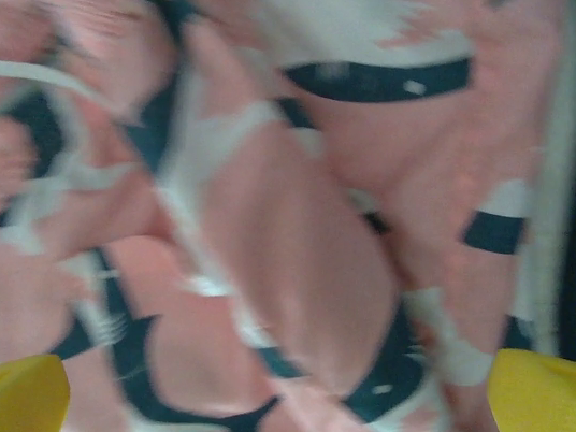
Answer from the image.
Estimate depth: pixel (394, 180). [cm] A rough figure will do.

16 centimetres

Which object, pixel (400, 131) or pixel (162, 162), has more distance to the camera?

pixel (400, 131)

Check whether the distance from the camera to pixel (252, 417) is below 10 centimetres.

no

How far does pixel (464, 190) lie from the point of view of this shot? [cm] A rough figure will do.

15 centimetres

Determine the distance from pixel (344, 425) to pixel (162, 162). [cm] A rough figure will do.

11 centimetres

